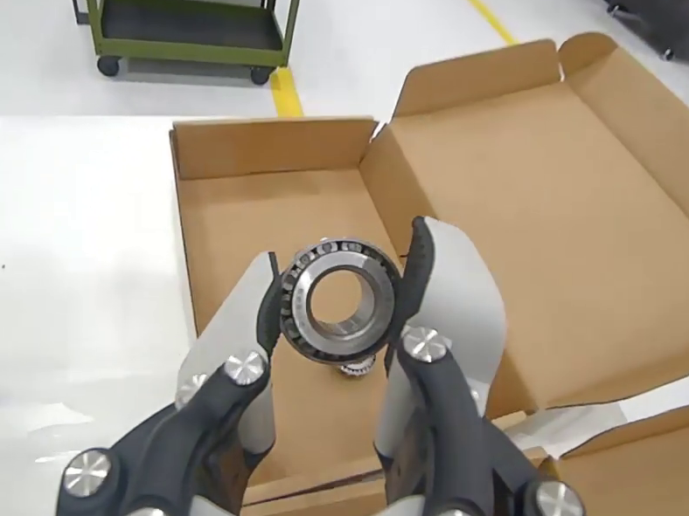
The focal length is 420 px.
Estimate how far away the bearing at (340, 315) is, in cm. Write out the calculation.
True size ≈ 3.8 cm
Edge pixels: (340, 240), (340, 367)
Apparent size = 367 − 240 = 127 px
Depth = focal length × true size ÷ apparent size = 420 × 3.8 ÷ 127 = 12.6 cm
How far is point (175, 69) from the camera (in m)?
1.520
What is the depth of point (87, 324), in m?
0.332
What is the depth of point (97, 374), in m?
0.311
